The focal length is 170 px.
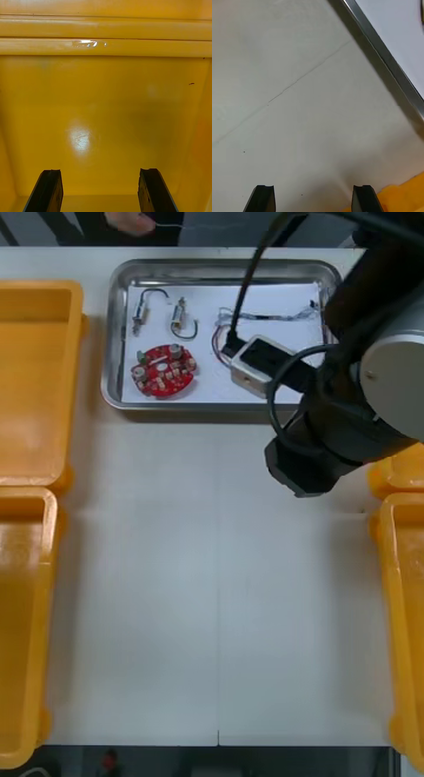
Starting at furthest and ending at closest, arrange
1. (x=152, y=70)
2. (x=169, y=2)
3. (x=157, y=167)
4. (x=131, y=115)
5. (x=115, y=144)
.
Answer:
(x=157, y=167), (x=115, y=144), (x=131, y=115), (x=152, y=70), (x=169, y=2)

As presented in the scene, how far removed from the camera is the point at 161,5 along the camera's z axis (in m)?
0.199

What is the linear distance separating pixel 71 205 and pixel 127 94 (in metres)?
0.226

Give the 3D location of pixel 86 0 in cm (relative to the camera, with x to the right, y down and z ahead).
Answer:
(-2.2, -12.3, 19.3)

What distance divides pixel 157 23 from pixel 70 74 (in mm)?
128

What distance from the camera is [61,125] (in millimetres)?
264

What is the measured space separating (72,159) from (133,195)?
139mm

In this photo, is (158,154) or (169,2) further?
(158,154)

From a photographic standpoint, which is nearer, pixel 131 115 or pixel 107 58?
pixel 107 58

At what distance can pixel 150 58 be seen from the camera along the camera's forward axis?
226 millimetres

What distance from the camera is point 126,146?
11.27 inches

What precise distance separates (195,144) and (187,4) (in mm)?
203

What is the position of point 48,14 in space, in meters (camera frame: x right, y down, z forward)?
(-0.068, -0.109, 0.197)

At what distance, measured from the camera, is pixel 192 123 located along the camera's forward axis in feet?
0.895

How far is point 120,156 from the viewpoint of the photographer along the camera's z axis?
0.295 m

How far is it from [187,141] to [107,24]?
9.08 inches

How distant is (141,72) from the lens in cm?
23.4

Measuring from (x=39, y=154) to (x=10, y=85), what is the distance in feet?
0.397

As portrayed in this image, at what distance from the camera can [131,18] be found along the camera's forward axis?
20.2 centimetres

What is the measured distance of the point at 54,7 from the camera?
0.194 m

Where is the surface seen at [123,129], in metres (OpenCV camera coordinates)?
(0.026, 0.035, 0.272)

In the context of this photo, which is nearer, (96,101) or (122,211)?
(96,101)

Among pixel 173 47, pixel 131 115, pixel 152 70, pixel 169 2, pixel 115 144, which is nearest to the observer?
pixel 173 47
